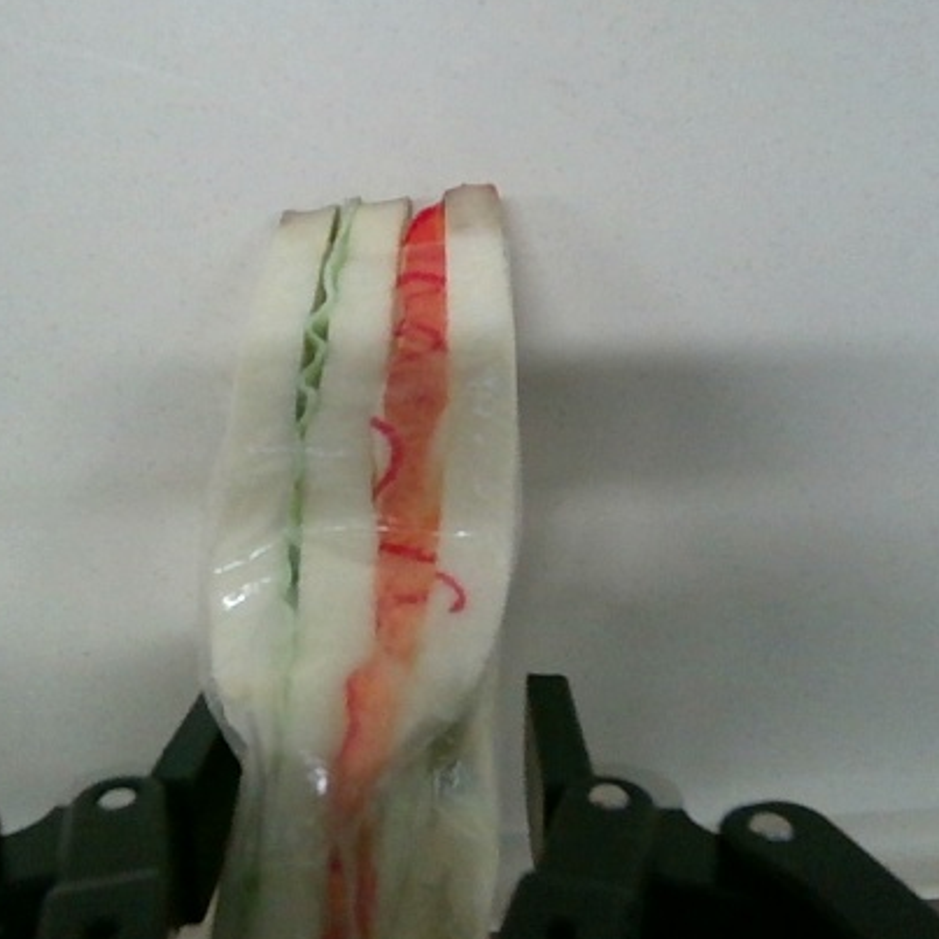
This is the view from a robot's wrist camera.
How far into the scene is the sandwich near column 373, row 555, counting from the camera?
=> 13.4 centimetres.
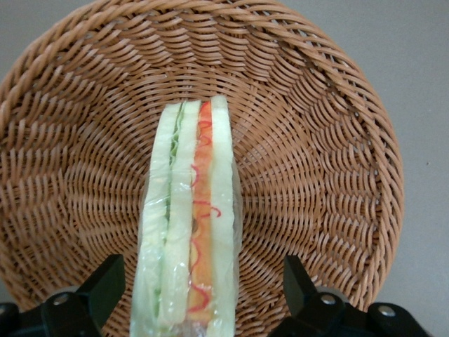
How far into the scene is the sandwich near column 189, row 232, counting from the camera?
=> 13.6 centimetres.
